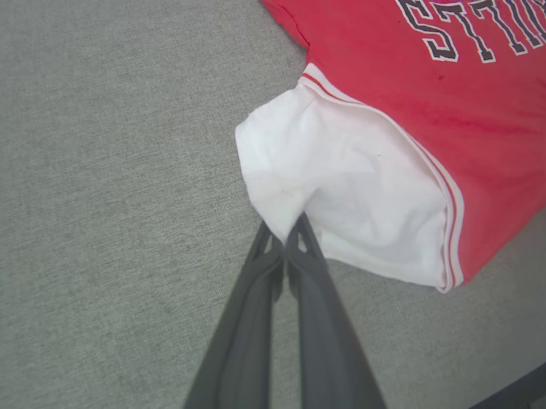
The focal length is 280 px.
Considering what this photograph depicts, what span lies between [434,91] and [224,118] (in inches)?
5.73

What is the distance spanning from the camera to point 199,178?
0.172 metres

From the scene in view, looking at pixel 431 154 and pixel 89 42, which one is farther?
pixel 89 42

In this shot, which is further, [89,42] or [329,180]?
[89,42]

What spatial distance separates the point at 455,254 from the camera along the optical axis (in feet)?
0.493

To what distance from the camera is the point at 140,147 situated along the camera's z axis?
0.586 feet

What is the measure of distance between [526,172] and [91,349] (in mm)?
267

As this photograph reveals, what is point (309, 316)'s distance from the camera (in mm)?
66

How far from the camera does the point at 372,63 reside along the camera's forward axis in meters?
0.189

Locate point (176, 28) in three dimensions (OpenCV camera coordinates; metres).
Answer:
(-0.071, -0.131, 0.207)

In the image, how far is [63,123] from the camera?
7.31 inches

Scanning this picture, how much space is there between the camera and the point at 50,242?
0.541ft

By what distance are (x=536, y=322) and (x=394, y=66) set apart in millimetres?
196

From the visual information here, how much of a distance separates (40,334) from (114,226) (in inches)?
2.62

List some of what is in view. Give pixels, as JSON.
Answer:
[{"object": "white cloth", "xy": [333, 188]}]

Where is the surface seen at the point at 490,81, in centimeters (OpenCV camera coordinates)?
(16.0, -9.1, 18.4)

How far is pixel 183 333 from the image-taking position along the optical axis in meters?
0.154
